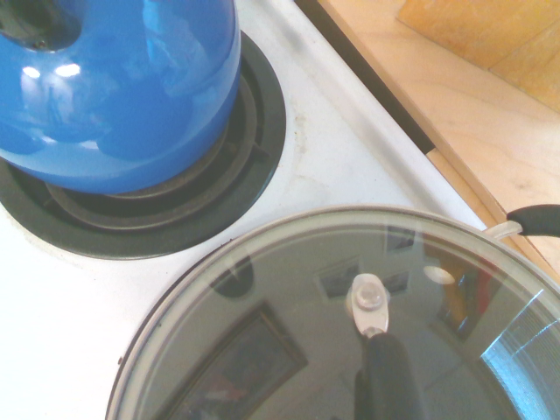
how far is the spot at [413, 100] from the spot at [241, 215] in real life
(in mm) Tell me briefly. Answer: Roughly 134 mm in a straight line.
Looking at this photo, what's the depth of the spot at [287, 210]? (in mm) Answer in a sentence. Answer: The spot at [287, 210] sits about 322 mm away.
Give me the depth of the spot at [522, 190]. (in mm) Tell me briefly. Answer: Looks like 323 mm.
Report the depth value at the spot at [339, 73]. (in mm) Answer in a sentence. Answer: I'd say 352 mm.
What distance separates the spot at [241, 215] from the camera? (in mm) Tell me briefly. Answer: Looks like 313 mm.
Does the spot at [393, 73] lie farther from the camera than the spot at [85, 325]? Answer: yes
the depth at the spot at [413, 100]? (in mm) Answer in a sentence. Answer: I'd say 342 mm.
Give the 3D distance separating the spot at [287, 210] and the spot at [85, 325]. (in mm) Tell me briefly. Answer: 130 mm or so.
